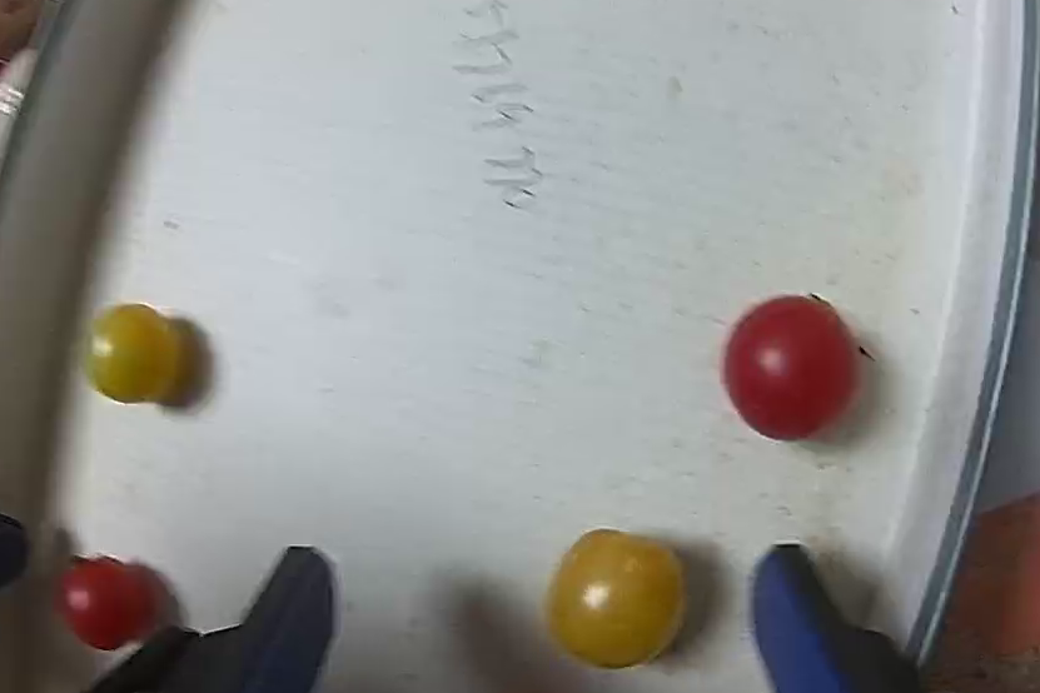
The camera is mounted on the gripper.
The red cherry tomato at <792, 354> has a depth from the camera of 11.1 cm.
The red cherry tomato at <792, 354> is roughly 2.2 cm across.
